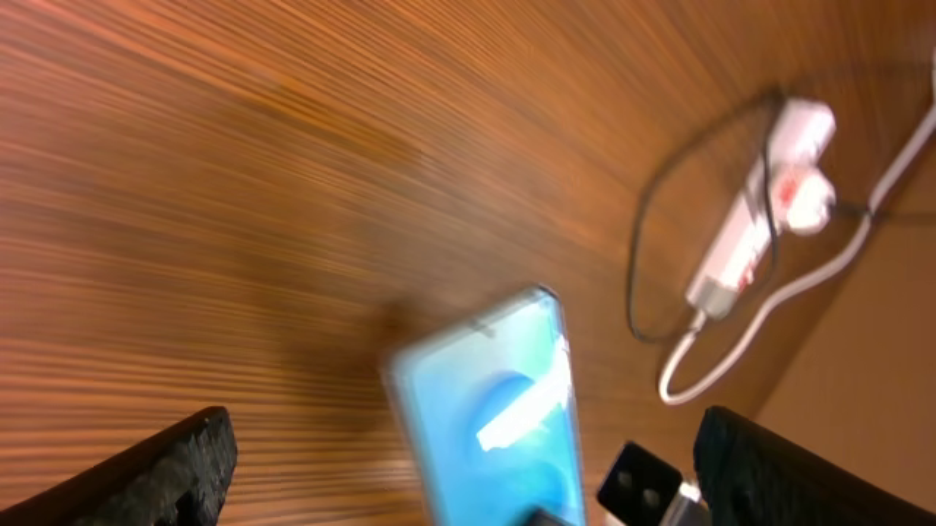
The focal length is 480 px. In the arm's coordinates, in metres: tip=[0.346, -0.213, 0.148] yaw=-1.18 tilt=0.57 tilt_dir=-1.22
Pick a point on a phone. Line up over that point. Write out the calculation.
Phone: pixel (478, 380)
Going straight down, the gripper lands at: (276, 200)
Offset right in the image: about 0.036 m
Offset up in the image: about -0.039 m
Image right, in the arm's axes = (cos(yaw), sin(yaw)) = (cos(-1.18), sin(-1.18)) = (0.381, -0.925)
Image up, in the arm's axes = (-sin(yaw), cos(yaw)) = (0.925, 0.381)
Move = offset right * image right + offset up * image up = 0.036 * (0.381, -0.925) + (-0.039) * (0.925, 0.381) = (-0.022, -0.048) m
Target = tip + move = (0.346, -0.213) + (-0.022, -0.048) = (0.324, -0.261) m
Length of the move = sqrt((-0.022)^2 + (-0.048)^2) = 0.053 m
Lined up already (within 0.02 m)? 0.053 >= 0.02, so no
